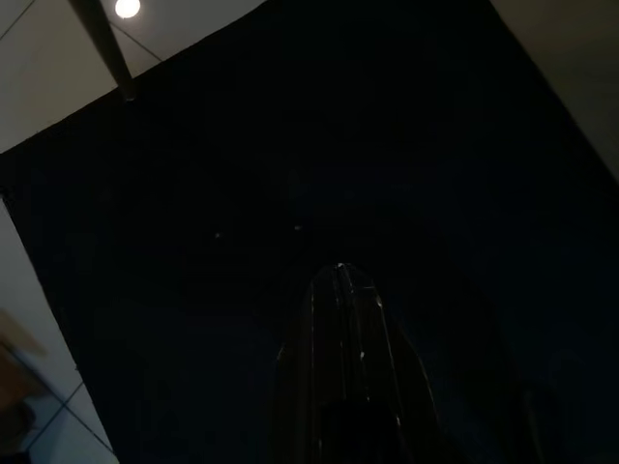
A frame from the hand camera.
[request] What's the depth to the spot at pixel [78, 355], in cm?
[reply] 67.4 cm
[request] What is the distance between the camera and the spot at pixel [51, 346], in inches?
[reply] 26.6 in
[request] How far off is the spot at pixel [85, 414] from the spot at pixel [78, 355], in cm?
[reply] 9.9 cm
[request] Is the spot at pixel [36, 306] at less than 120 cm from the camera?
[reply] yes
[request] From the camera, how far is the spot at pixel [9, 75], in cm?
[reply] 77.3 cm
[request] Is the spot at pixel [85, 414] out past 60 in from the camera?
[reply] no
